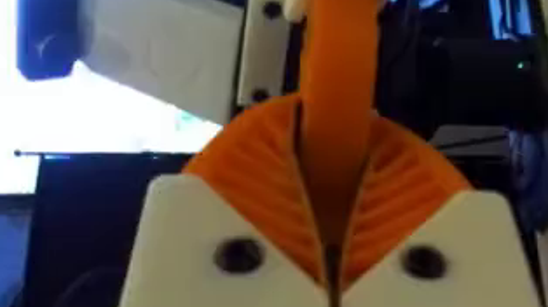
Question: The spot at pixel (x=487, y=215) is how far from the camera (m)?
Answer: 0.153 m

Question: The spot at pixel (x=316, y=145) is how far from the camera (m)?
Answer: 0.175 m

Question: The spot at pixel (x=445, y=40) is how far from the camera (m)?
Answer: 0.430 m

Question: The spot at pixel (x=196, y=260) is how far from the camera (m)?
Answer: 0.139 m

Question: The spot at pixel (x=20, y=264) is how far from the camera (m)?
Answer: 2.141 m

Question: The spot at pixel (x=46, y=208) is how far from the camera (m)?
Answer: 1.894 m

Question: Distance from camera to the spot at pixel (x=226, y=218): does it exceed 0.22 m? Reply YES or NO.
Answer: NO

